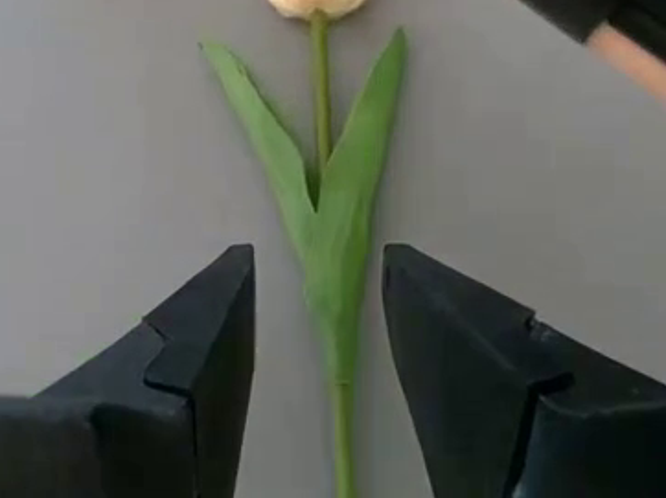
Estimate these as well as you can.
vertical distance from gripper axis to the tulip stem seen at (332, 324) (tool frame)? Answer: Down by 32 mm
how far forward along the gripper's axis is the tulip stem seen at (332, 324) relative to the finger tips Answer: 35 mm
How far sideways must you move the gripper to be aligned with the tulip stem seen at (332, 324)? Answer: Right by 7 mm
